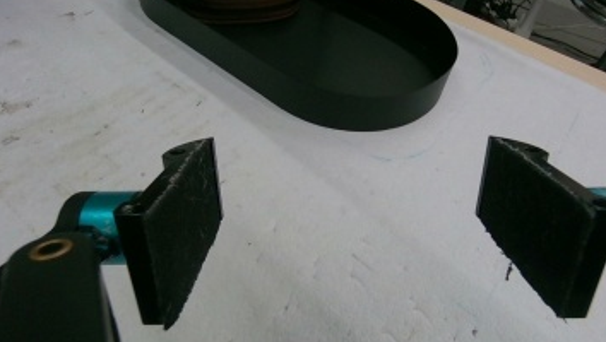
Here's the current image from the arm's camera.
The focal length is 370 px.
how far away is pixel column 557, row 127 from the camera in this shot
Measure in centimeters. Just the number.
26.4

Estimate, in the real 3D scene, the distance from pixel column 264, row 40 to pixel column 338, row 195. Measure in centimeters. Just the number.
16.5

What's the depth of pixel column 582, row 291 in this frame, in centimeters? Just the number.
7.3

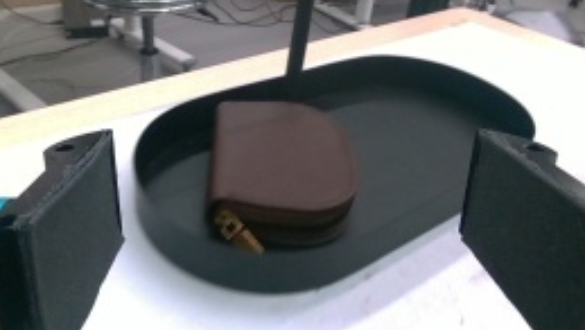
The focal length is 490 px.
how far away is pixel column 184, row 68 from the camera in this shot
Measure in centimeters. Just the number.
175.4

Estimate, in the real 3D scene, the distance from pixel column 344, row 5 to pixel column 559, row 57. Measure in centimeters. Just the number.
209.6

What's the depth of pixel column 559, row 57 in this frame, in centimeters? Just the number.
56.5

